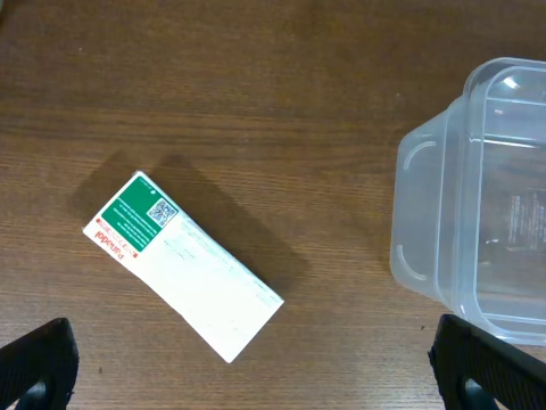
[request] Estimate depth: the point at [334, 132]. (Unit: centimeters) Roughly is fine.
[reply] Somewhere near 27 centimeters.
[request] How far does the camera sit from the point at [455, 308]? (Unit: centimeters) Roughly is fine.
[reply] It's roughly 17 centimeters from the lens.
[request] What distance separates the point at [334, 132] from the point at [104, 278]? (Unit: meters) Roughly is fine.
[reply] Close to 0.19 meters.
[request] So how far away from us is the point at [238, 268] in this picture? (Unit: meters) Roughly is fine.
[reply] About 0.22 meters.
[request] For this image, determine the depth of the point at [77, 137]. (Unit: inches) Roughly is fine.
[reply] About 10 inches from the camera.
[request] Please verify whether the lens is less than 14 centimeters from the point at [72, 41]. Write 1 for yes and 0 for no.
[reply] 0
